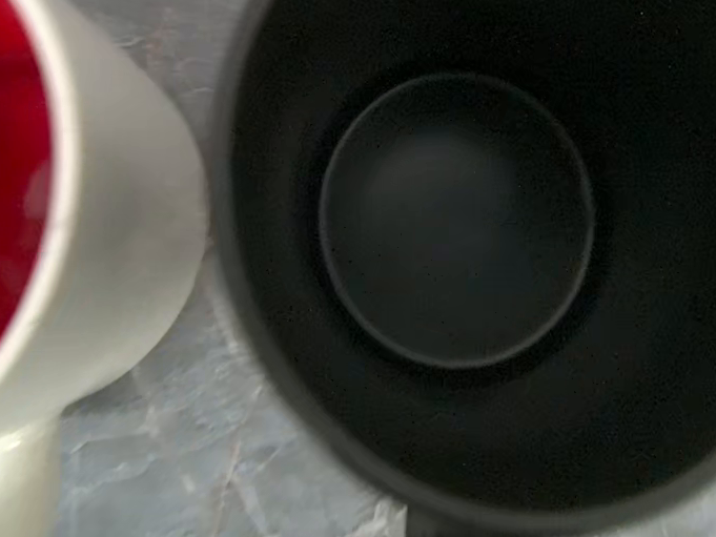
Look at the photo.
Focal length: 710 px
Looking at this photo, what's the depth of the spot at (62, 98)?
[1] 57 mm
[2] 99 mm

2

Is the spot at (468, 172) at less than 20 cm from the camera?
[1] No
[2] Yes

2

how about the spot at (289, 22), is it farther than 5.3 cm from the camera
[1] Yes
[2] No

1

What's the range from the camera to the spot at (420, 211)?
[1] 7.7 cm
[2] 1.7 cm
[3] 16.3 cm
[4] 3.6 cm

3

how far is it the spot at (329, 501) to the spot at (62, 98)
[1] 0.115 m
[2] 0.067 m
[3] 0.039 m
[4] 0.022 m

1

